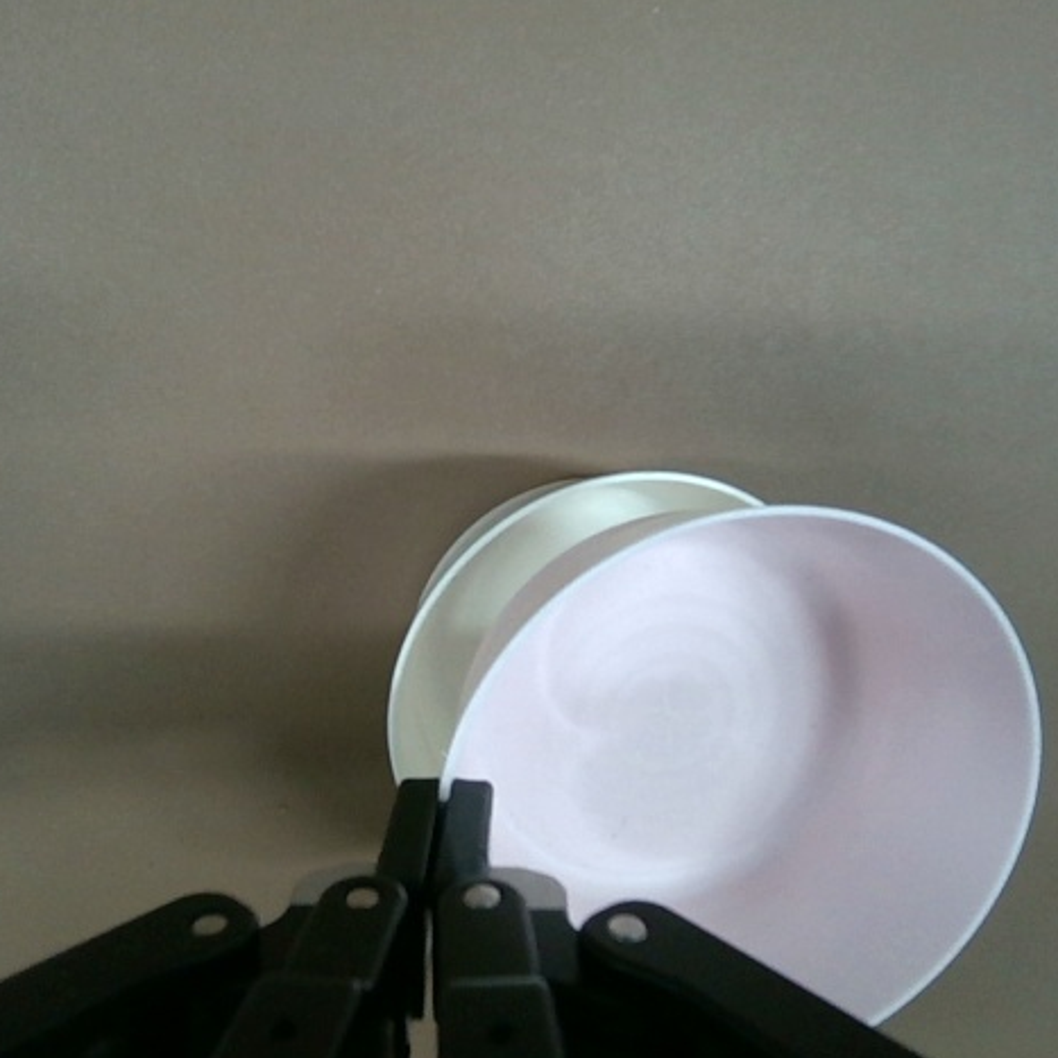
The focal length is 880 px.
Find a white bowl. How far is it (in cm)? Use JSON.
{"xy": [755, 723], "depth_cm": 20.9}
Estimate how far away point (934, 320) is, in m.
0.250
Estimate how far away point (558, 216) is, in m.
0.221
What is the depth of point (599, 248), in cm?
22.5
